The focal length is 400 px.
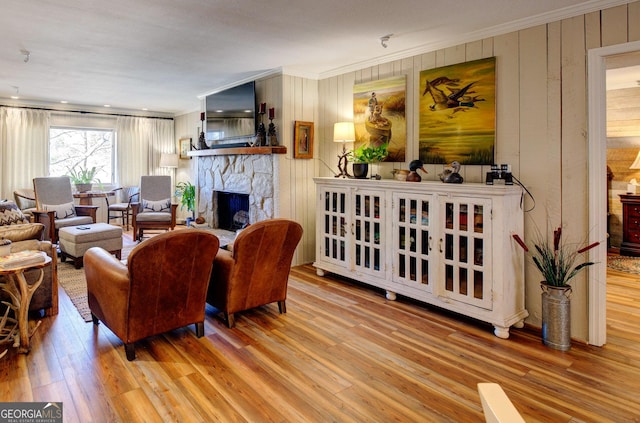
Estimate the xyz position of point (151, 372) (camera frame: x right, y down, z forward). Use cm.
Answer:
(-103, 98, 248)

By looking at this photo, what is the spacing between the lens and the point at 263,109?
499cm

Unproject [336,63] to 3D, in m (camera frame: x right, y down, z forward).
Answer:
(0.19, -1.67, 4.57)

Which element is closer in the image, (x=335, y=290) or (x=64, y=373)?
(x=64, y=373)

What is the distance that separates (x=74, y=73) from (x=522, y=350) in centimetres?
565

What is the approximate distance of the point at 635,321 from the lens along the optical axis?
3.32 m

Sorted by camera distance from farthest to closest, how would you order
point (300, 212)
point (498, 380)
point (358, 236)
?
point (300, 212)
point (358, 236)
point (498, 380)

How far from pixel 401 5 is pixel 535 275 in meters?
2.29

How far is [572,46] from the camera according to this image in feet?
9.62

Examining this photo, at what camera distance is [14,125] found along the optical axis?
6879 millimetres

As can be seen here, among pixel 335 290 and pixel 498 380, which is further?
pixel 335 290

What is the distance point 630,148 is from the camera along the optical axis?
19.0ft

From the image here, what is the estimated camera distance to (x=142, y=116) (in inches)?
326

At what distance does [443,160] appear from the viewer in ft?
12.3

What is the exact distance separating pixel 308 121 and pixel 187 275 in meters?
2.91

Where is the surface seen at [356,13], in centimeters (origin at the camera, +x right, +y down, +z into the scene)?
(27, -149, 304)

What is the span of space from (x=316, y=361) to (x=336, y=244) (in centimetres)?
189

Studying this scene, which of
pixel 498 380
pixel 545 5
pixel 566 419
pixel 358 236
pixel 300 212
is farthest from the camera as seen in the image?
pixel 300 212

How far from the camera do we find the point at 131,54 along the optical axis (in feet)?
13.6

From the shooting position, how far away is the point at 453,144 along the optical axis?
3.65 metres

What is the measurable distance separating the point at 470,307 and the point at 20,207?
7055mm

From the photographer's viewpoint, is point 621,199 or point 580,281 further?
point 621,199

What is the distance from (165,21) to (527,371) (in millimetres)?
3605
